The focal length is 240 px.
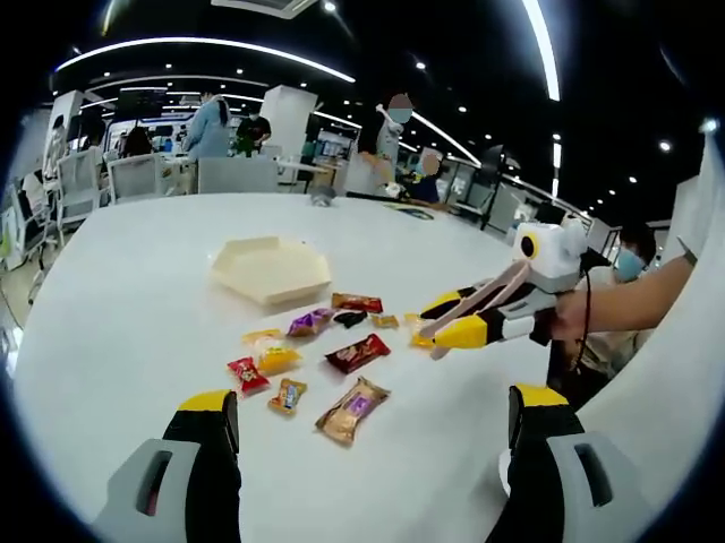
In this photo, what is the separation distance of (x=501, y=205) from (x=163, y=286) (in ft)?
21.523

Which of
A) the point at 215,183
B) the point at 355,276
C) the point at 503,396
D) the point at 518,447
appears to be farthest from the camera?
the point at 215,183

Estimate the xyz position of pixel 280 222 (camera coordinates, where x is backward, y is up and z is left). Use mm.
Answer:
(-664, 169, 263)

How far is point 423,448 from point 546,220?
412.2cm

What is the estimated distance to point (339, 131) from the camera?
524.9cm

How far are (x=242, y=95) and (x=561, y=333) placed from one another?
710.8 centimetres

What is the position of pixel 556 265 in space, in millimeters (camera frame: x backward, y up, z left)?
(-184, 14, -185)

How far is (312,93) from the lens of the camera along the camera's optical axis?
430.9 centimetres

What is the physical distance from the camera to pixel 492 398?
0.276 metres

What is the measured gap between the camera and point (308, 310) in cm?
35.1

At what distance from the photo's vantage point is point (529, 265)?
212 millimetres

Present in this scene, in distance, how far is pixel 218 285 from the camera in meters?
0.333

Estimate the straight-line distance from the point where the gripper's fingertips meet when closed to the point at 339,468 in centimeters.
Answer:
12.3

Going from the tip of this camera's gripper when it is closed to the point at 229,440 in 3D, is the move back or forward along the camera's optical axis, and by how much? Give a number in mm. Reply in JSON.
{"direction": "back", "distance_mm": 61}

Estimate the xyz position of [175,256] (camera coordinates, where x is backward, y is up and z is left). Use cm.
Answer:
(-35.8, 4.6, 38.3)

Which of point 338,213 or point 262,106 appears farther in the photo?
point 262,106

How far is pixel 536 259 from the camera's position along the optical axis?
7.95 inches

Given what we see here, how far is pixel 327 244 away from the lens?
0.603m

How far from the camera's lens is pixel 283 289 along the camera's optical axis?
374 mm

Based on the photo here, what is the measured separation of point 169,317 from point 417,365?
1.142 feet

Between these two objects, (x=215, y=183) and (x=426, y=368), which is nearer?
(x=426, y=368)

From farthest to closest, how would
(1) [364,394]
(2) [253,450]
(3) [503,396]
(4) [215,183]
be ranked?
(4) [215,183], (3) [503,396], (1) [364,394], (2) [253,450]

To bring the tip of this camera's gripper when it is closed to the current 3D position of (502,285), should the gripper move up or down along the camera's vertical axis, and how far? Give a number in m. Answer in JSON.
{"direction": "up", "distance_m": 0.044}

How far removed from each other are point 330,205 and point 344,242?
0.448 metres

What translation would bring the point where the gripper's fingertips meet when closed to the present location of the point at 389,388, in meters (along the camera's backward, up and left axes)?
(-0.137, -0.078, -0.026)

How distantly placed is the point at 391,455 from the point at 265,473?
4.62 inches

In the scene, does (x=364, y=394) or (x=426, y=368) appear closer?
(x=364, y=394)
